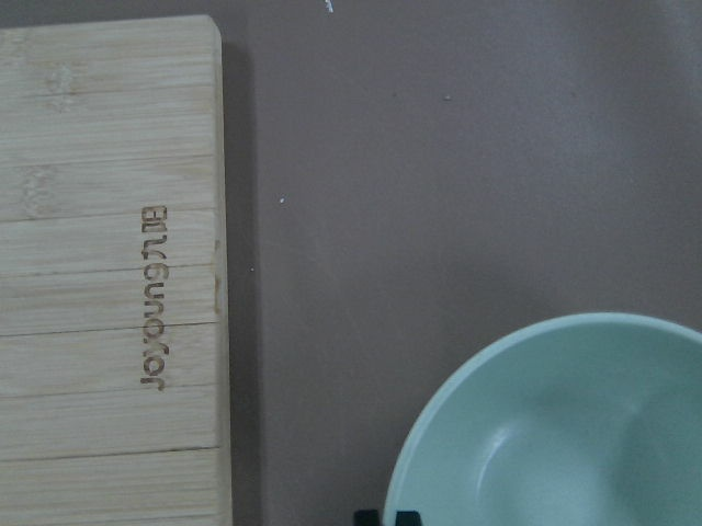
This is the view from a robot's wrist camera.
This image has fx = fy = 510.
Does the spot at (575,54) or the spot at (546,363) sit farther from the camera?
spot at (575,54)
Please compare the spot at (235,296) and the spot at (448,403) and say which is nearer to the camera.
spot at (448,403)
Which is closer: the spot at (580,141), the spot at (471,468)?
spot at (471,468)
